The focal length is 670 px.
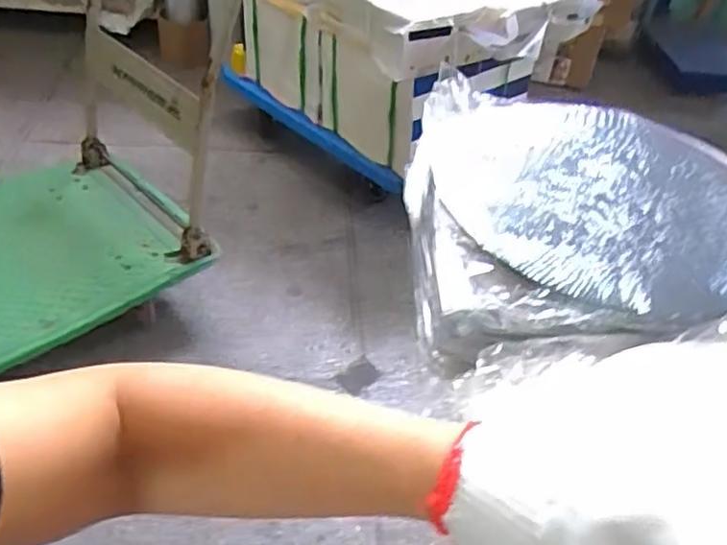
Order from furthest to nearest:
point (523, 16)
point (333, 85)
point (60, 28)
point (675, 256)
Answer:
point (60, 28) > point (333, 85) > point (523, 16) > point (675, 256)

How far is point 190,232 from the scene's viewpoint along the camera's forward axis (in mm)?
1514

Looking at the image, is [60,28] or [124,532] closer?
[124,532]

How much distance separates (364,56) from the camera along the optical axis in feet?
5.714

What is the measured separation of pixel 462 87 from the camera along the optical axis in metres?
0.685

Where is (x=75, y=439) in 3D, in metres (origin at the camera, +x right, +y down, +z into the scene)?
(-0.136, 0.079, 0.317)

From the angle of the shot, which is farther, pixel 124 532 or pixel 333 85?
pixel 333 85

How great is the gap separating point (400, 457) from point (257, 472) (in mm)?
75

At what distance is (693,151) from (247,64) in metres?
1.728

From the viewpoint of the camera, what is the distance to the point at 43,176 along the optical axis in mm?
1760

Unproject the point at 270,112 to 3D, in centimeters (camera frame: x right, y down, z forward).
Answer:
(-29.6, -50.8, 213.9)

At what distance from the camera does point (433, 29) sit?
155.2cm

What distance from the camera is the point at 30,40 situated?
242.4 cm

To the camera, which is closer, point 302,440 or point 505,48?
point 302,440

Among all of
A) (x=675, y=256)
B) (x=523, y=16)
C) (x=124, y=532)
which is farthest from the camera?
(x=523, y=16)

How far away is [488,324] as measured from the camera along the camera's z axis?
486mm

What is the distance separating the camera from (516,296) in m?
0.496

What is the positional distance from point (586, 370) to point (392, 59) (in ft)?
4.311

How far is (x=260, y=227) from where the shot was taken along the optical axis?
2036 mm

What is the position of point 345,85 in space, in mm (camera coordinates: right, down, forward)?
(-51, -514, 1854)

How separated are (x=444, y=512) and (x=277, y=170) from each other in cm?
191.9

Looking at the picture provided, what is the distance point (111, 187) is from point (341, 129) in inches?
25.90

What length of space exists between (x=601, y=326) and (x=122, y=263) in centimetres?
128.7
